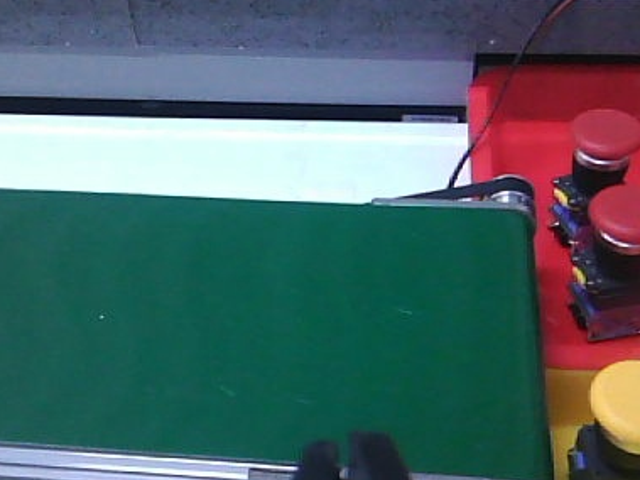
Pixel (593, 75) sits 53.2 centimeters from the camera.
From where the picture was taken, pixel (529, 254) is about 37.9 centimeters away.
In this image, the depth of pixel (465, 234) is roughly 38.8 centimeters.
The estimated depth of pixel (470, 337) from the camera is 34.2 centimeters.
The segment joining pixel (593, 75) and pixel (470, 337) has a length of 26.4 centimeters.
